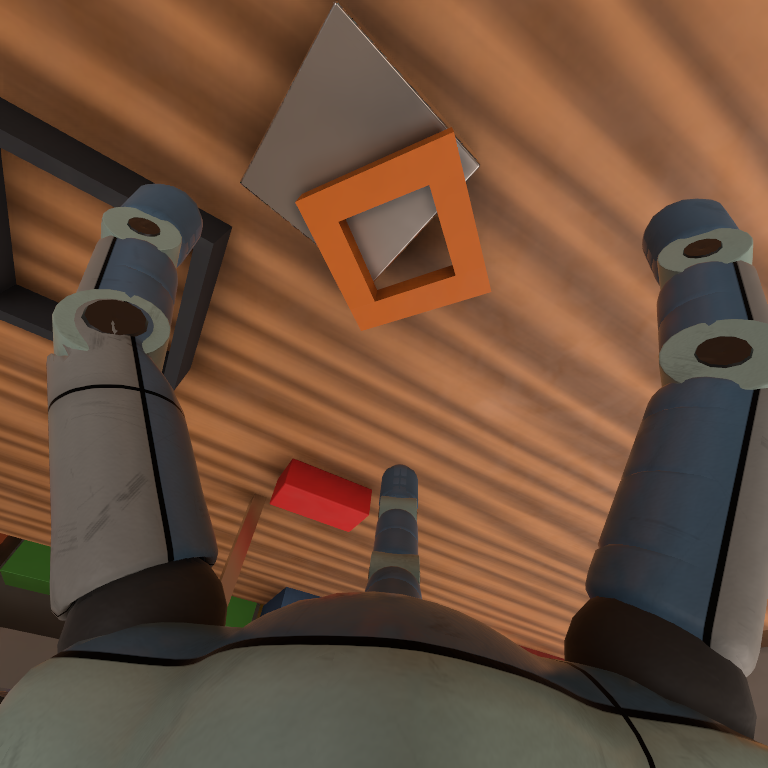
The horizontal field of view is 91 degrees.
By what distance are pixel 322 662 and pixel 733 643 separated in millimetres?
46

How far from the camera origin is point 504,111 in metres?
0.231

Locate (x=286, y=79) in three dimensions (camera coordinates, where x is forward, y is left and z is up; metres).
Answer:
(0.230, 0.060, 0.187)

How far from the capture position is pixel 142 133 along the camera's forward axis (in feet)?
0.839

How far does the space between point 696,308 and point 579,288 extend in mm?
259

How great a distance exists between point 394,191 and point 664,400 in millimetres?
202

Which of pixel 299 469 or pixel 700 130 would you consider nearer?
pixel 700 130

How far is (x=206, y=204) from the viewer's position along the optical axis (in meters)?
0.284

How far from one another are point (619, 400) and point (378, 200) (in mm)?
312

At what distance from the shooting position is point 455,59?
0.217 meters

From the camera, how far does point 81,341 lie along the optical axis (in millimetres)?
62

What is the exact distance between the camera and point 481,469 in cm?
47.2

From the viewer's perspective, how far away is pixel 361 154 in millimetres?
227

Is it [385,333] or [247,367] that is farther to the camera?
[247,367]

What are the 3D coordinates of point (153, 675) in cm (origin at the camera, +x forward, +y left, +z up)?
(3.6, 2.2, -2.8)

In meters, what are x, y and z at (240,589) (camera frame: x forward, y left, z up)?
(0.831, 0.319, -0.457)

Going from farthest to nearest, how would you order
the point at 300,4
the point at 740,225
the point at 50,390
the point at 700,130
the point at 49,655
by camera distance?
the point at 49,655
the point at 740,225
the point at 700,130
the point at 300,4
the point at 50,390

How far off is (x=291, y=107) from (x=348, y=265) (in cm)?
9.2

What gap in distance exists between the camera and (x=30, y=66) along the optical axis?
0.236 metres

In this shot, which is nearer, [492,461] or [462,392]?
[462,392]

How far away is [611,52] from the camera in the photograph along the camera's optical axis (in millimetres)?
210

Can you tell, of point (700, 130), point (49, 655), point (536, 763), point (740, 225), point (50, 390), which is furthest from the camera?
point (49, 655)

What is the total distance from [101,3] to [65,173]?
9.7cm
